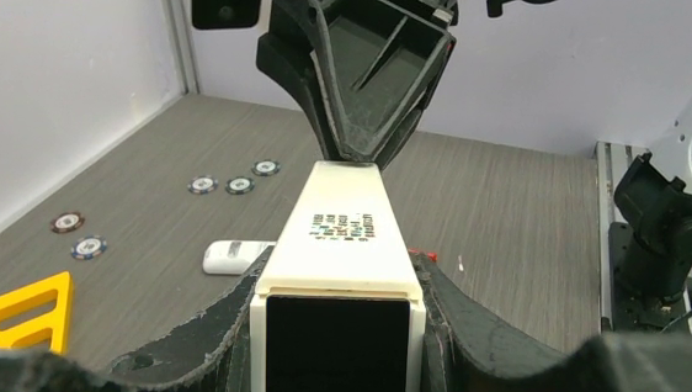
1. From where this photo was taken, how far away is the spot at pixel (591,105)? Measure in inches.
30.9
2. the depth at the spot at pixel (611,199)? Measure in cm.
70.1
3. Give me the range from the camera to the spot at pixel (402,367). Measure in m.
0.089
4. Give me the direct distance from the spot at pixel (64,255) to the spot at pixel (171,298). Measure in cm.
16.2
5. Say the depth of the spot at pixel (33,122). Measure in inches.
28.5
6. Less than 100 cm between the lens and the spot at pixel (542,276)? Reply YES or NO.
YES.
